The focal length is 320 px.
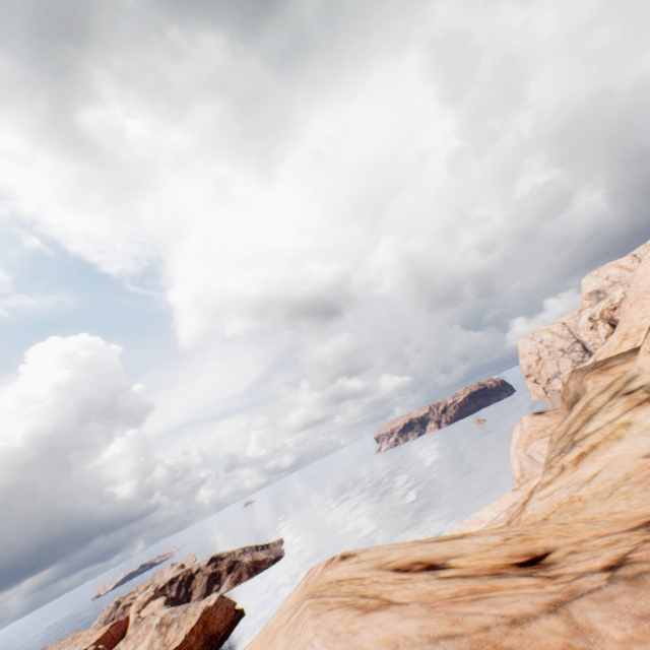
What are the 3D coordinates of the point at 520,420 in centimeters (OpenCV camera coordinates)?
(2079, 1021, 3456)

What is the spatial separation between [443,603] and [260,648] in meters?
2.80

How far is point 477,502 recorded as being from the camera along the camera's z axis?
7088 cm

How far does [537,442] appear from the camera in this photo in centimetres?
2030

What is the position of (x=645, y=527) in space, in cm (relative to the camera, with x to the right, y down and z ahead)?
(444, 281, 450)

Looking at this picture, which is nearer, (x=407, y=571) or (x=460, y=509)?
(x=407, y=571)

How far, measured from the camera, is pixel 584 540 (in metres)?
4.88

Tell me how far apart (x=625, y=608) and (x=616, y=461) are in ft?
24.1

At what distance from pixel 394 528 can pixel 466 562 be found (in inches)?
3464

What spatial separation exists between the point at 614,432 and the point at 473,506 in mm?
73556

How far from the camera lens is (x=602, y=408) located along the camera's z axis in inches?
448

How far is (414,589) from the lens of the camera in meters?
4.33

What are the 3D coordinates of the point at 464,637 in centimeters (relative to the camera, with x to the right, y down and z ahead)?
(131, 293, 304)

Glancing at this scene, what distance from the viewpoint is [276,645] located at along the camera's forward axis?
4.14 metres

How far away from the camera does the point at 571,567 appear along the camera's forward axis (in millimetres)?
4074

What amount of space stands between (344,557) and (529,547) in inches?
146

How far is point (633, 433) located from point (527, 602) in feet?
29.4

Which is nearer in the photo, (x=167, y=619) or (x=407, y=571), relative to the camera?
(x=407, y=571)

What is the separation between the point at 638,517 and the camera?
199 inches

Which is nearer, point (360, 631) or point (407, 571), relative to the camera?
point (360, 631)

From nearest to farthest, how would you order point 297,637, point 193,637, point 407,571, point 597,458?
1. point 297,637
2. point 407,571
3. point 597,458
4. point 193,637

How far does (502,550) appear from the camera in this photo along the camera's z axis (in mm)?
5559

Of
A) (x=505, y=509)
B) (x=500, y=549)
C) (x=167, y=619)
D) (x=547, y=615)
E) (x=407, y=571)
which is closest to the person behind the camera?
(x=547, y=615)
